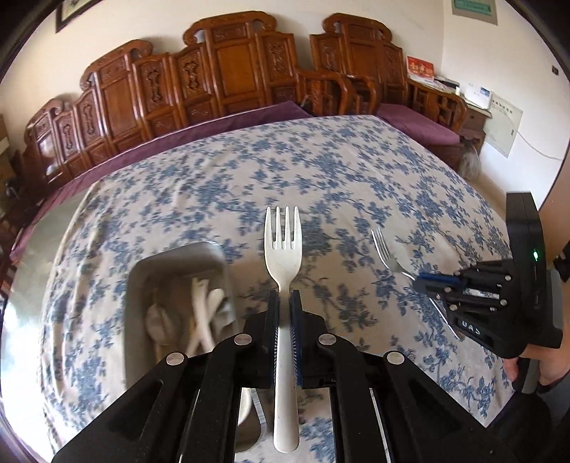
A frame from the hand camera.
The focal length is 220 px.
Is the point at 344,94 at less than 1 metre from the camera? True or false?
True.
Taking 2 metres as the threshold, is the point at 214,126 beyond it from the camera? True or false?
False.
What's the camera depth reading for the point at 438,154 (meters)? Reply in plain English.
Measured from the camera, the point at 438,154 is 0.848 metres away.
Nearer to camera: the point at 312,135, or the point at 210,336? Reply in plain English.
Weighing the point at 312,135 against the point at 210,336 for camera distance, the nearer is the point at 210,336.
